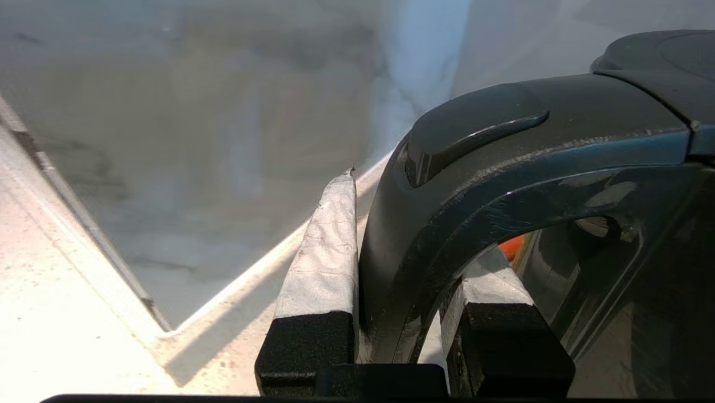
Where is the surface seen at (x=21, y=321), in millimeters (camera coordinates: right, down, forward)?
(-283, 102, 311)

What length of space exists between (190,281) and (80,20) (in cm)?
16.8

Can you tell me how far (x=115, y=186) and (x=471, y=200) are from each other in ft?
0.595

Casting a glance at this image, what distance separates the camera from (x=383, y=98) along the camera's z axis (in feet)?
1.229

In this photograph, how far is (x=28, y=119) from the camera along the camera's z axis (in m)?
0.147

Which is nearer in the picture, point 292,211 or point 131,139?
point 131,139

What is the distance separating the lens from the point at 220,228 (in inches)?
10.23

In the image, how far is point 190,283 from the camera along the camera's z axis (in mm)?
259

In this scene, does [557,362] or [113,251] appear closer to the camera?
[557,362]

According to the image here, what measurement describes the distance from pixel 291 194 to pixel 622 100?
259mm

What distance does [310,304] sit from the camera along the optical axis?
0.084 metres

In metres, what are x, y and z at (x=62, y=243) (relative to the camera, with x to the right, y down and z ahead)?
(-0.257, 0.036, 0.321)

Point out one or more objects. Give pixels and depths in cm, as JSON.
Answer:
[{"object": "handle", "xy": [508, 145], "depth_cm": 7.6}]

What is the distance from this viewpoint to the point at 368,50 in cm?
32.4

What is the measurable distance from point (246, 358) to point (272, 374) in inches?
10.23

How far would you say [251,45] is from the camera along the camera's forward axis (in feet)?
0.737

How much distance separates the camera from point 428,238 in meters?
0.080
